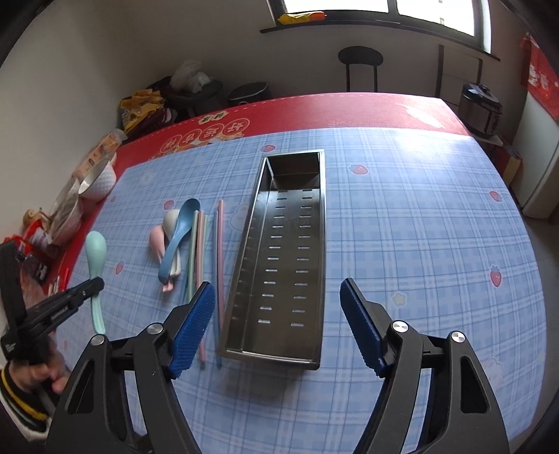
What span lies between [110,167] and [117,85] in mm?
766

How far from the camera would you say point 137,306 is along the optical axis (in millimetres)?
272

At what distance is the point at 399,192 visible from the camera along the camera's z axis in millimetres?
275

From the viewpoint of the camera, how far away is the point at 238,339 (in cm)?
21.0

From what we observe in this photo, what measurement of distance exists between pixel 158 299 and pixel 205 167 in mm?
274

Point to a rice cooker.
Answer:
[482, 105]

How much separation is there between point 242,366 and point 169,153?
0.535 meters

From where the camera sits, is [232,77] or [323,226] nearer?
[323,226]

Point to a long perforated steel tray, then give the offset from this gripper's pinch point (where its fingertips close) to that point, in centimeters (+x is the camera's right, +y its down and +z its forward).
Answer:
[283, 258], offset (0.8, -0.3, 13.4)

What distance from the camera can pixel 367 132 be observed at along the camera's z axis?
36.5 centimetres

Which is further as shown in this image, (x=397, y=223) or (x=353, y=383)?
(x=397, y=223)

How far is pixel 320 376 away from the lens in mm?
179

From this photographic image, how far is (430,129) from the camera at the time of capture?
338 mm

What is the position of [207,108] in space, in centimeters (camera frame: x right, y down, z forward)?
(-43.2, -78.5, 115.9)

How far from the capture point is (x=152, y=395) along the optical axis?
40 mm

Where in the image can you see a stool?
(360,59)

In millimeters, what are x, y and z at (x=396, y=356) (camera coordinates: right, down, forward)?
(43, 44, 58)

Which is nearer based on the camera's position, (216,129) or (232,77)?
(216,129)

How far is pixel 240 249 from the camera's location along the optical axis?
0.237 metres

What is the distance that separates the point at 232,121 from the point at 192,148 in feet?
0.432
